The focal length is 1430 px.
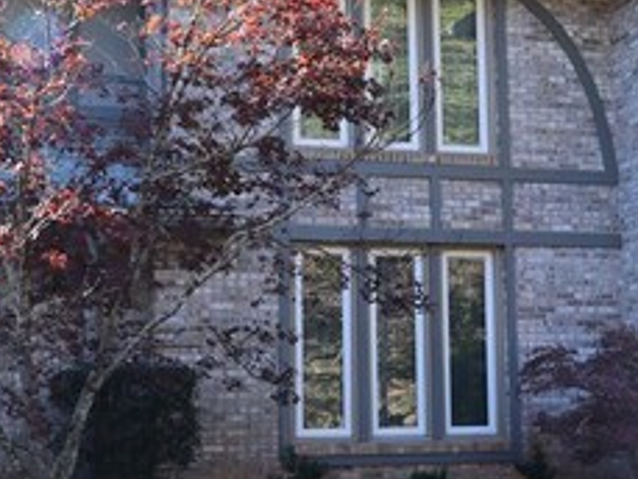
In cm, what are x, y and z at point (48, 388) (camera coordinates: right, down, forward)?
(-241, 133, 1303)

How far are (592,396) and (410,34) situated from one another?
4562mm

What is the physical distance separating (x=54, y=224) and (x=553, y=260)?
23.8ft

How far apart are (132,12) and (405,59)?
10.4ft

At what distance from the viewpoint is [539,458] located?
1506cm

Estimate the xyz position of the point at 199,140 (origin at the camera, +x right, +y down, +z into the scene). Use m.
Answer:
(-0.88, -0.73, 10.61)

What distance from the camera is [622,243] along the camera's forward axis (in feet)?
53.3

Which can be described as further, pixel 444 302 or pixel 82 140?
pixel 444 302

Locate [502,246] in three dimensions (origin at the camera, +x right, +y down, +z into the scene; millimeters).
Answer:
(2045, 77, 15800)

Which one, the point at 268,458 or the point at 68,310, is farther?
the point at 268,458

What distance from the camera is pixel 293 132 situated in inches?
609

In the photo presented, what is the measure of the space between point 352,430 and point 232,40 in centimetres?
595

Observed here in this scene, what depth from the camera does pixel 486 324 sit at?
1580cm

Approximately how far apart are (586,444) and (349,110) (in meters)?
5.41

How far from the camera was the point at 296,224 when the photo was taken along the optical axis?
15.2 m

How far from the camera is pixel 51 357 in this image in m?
12.5

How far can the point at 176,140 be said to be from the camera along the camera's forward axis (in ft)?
34.7

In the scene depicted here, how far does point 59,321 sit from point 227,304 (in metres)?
4.50

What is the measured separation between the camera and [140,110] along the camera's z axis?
1058 centimetres

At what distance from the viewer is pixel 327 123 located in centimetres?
1087

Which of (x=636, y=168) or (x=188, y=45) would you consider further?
(x=636, y=168)
